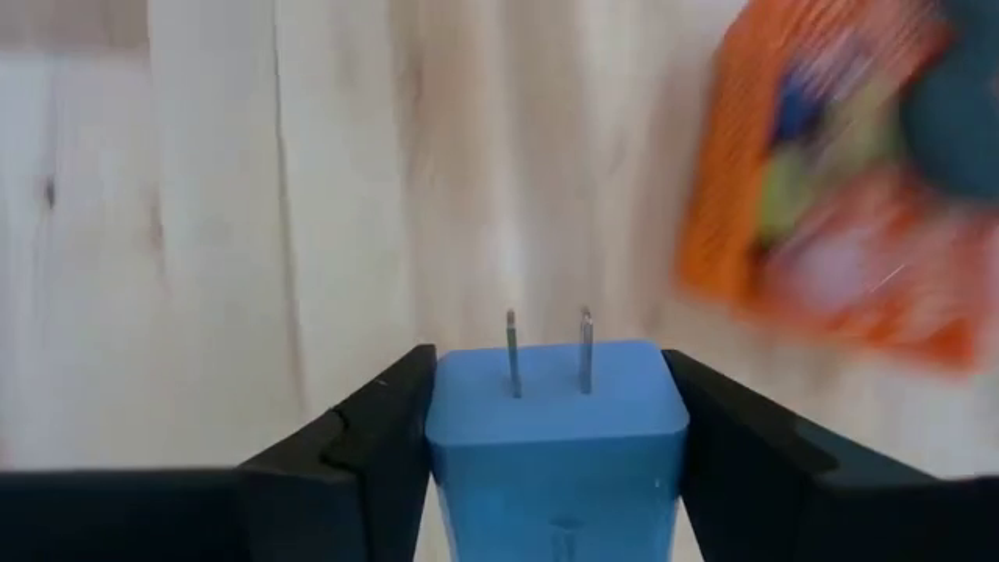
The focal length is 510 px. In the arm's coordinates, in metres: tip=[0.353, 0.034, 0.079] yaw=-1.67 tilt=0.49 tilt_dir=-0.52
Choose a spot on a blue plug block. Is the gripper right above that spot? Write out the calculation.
Blue plug block: at (558, 422)
Where the gripper would land: (549, 371)
Error right in the picture ≈ -0.006 m
Error up in the picture ≈ -0.006 m
Picture right, in the arm's axes = (cos(yaw), sin(yaw)) = (cos(-1.67), sin(-1.67)) = (-0.099, -0.995)
Picture up, in the arm's axes = (-sin(yaw), cos(yaw)) = (0.995, -0.099)
Move = error right × picture right + error up × picture up = -0.006 × (-0.099, -0.995) + (-0.006) × (0.995, -0.099) = (-0.005, 0.007) m
Target = tip + move = (0.353, 0.034) + (-0.005, 0.007) = (0.348, 0.041) m
Length of the move = √((-0.005)² + 0.007²) = 0.009 m
Lined up (within 0.02 m)? 0.009 < 0.02, so yes
